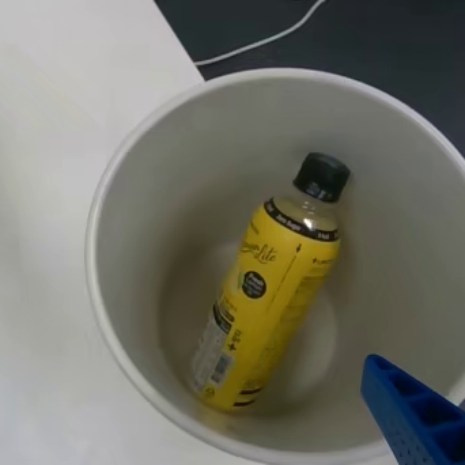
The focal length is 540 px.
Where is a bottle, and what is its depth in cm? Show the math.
Location: (283, 259)
Edges: (233, 262), (311, 301)
Size in pixels = sqrt((311 - 233)^2 + (301 - 262)^2) = 87 px
Real size ≈ 5.9 cm
Depth = focal length * real size / size in pixels = 540 * 5.9 / 87 = 36.6 cm
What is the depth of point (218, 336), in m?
0.392
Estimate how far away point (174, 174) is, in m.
0.352
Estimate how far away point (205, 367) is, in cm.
40.5
